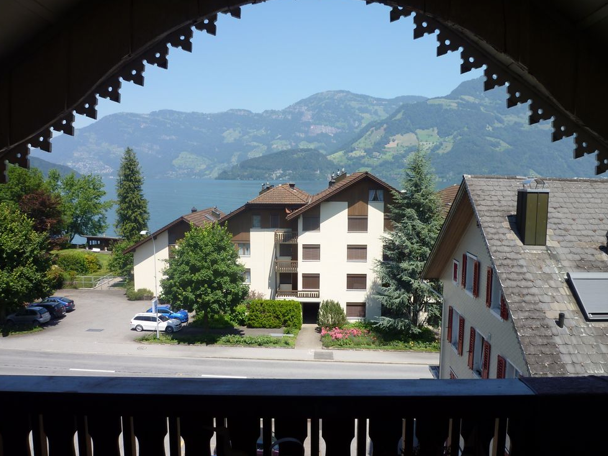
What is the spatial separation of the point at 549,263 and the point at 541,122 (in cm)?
788

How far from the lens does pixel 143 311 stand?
28.8 m

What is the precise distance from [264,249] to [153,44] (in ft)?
81.2

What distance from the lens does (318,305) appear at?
26932mm

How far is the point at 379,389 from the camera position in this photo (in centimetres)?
187

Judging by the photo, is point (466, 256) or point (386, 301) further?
point (386, 301)

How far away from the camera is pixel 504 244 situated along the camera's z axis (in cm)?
1031

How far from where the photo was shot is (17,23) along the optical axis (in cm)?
260

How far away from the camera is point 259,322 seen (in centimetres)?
2539

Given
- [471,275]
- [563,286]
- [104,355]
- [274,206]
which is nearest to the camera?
[563,286]

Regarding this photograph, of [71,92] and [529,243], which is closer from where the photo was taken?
[71,92]

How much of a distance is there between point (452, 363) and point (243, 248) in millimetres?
15779

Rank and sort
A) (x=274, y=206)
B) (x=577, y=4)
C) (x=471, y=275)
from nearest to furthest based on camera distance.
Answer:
(x=577, y=4), (x=471, y=275), (x=274, y=206)

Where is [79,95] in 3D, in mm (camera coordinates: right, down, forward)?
(-1231, -725, 2741)

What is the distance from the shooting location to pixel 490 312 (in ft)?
36.2

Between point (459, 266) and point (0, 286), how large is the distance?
67.4 ft

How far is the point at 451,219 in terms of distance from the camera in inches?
517

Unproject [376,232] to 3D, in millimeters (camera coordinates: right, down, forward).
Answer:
(3707, 241, 25686)

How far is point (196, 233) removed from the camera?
23.3 metres

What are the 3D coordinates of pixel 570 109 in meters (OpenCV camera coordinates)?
(1.49, -0.66, 2.80)

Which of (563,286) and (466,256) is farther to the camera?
(466,256)

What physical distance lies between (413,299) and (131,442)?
898 inches

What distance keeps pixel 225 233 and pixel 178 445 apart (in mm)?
22480
